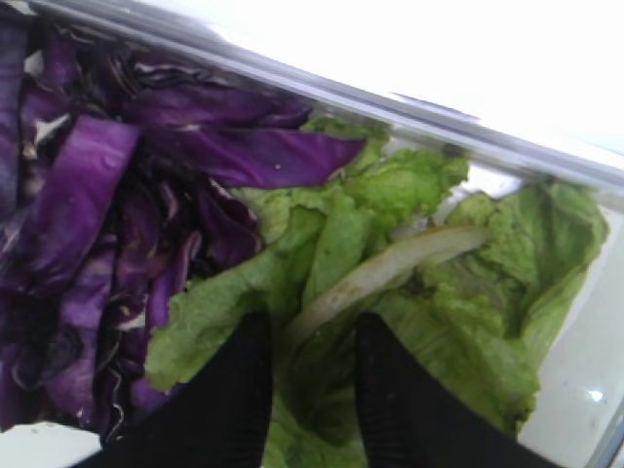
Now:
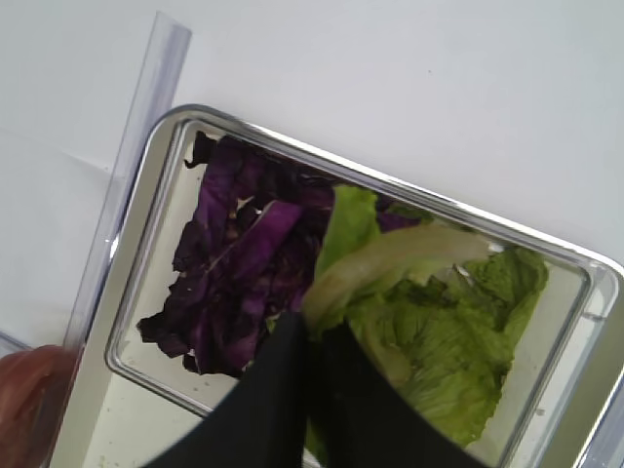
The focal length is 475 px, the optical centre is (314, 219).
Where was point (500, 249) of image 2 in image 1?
[513, 185]
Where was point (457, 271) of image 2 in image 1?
[433, 228]
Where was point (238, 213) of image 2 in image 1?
[40, 147]
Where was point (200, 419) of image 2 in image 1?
out of view
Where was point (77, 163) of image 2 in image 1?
out of view
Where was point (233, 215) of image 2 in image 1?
[31, 153]
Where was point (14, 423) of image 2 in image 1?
out of view
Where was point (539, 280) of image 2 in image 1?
[595, 244]
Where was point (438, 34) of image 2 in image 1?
out of view
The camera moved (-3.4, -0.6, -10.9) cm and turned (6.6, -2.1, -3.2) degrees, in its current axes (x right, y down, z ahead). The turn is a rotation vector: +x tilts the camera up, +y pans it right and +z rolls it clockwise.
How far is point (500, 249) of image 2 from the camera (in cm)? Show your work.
In image 1: (513, 185)
Lens distortion: small
Corrected for the turn = (513, 185) rotated by (-6.6, 2.1, 3.2) degrees = (534, 251)
Shift in x = 534 − 500 = 34 px
Pixels from centre = 534 − 314 = 220 px
Depth = (focal length × move right − pixels from centre × move ahead) / shift = (475 × (-3.4) − 220 × (-10.9)) / 34 = (-1615 − (-2398)) / 34 = 783 / 34 = 23.0 cm
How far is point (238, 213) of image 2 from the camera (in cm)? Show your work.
In image 1: (40, 147)
Lens distortion: small
Corrected for the turn = (40, 147) rotated by (-6.6, 2.1, 3.2) degrees = (69, 189)
Shift in x = 69 − 238 = -169 px
Pixels from centre = 69 − 314 = -245 px
Depth = (focal length × move right − pixels from centre × move ahead) / shift = (475 × (-3.4) − (-245) × (-10.9)) / (-169) = (-1615 − 2670.5) / (-169) = -4285.5 / (-169) = 25.4 cm
